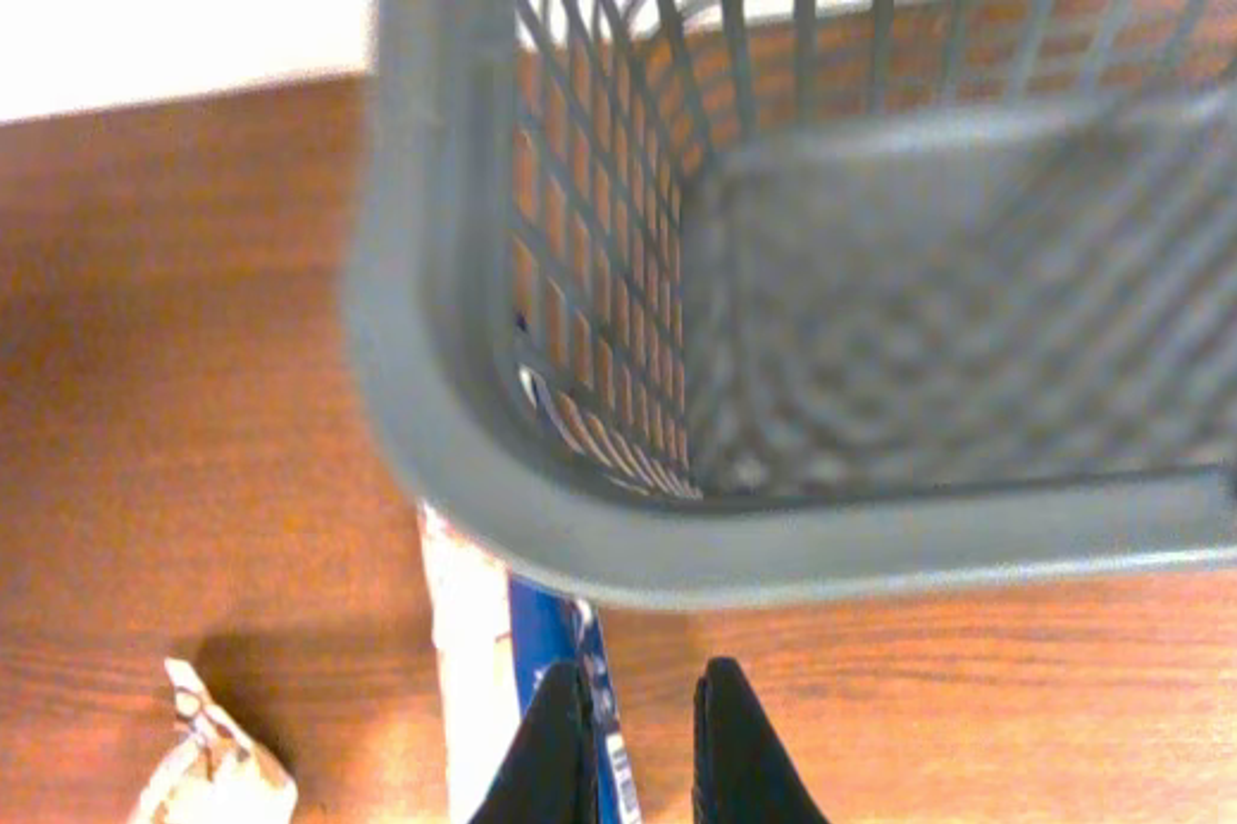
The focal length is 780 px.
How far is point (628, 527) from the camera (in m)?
0.135
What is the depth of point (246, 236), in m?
0.517
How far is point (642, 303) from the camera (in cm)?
33.3
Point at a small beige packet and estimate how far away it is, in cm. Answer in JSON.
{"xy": [220, 794], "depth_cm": 35.3}
